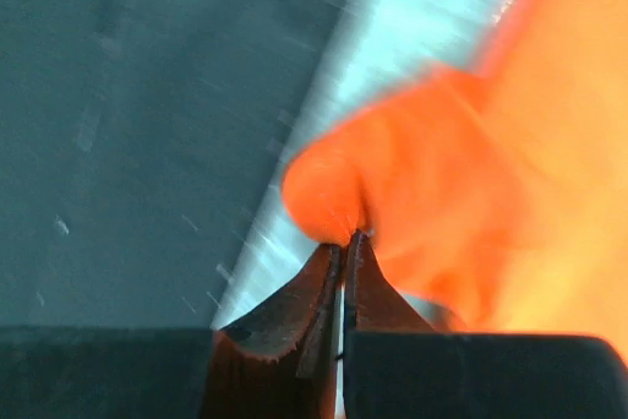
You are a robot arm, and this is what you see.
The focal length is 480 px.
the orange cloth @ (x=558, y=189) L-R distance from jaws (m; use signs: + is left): -0.07
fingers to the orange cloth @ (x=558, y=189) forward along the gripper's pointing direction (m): 0.02
